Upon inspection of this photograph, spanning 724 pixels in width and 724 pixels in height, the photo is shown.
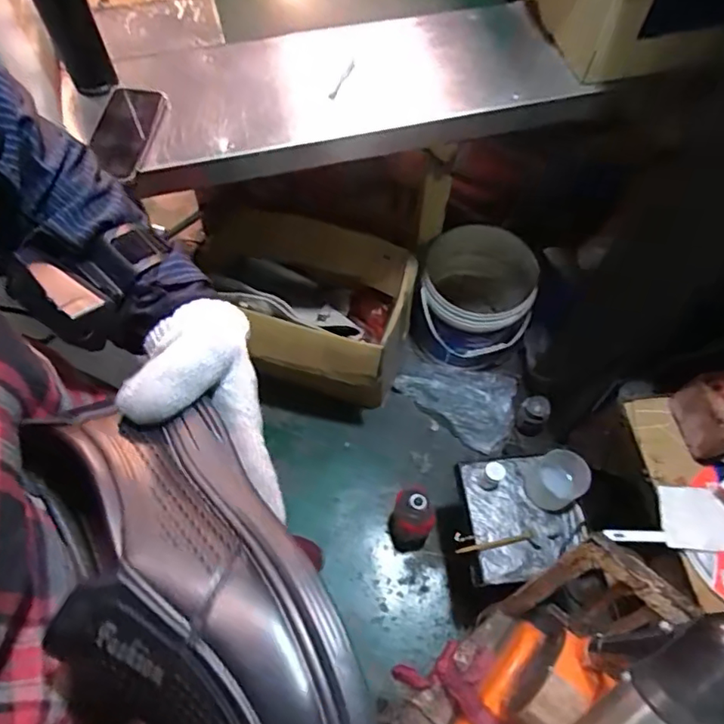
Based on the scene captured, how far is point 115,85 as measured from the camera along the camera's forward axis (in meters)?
0.865

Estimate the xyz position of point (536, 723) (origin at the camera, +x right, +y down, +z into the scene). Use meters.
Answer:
(0.216, 0.447, 0.642)

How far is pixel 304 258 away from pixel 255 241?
0.434 ft

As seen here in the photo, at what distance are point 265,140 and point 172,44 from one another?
29.6 cm

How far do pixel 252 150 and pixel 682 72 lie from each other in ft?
2.160

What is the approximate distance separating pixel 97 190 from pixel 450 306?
98.6 centimetres

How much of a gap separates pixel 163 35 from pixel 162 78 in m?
0.125

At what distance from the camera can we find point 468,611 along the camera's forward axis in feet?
4.310

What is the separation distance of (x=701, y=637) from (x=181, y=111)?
89.2 cm

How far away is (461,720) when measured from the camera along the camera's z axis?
2.542 ft

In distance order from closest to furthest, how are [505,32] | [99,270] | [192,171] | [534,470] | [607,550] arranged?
[99,270], [607,550], [192,171], [505,32], [534,470]

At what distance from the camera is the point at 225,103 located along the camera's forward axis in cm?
84.1

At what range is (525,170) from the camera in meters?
1.441

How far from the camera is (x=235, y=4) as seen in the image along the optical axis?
4.288 feet

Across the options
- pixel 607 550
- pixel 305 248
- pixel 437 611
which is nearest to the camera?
pixel 607 550

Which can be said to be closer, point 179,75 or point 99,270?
point 99,270

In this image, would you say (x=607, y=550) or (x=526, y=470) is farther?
(x=526, y=470)

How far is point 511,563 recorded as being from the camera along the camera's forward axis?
0.960 m

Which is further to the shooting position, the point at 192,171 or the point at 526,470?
the point at 526,470

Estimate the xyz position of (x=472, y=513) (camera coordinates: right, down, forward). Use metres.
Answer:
(0.208, 0.286, 1.009)

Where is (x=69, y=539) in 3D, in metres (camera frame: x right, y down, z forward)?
(-0.157, 0.096, 0.288)

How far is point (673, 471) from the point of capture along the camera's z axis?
84.2cm

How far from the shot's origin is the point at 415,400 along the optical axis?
1423 mm
